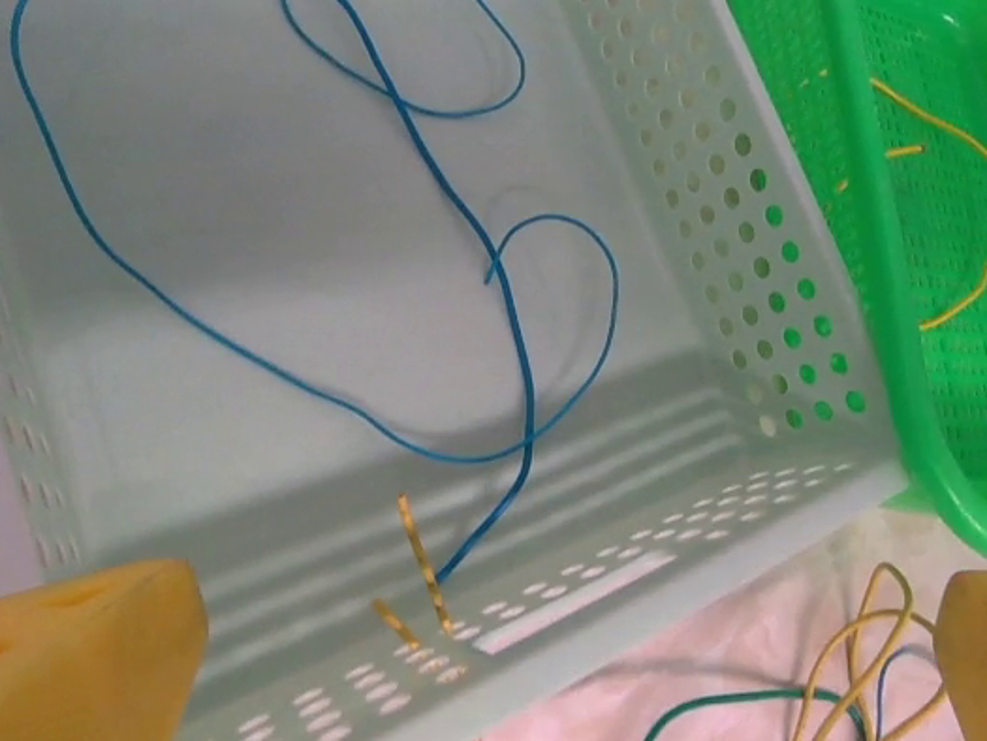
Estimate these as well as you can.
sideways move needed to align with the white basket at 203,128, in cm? left 13.0
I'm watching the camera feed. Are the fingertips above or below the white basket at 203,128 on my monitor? below
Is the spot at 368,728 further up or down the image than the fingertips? down
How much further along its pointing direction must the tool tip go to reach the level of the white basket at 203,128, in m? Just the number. 0.195
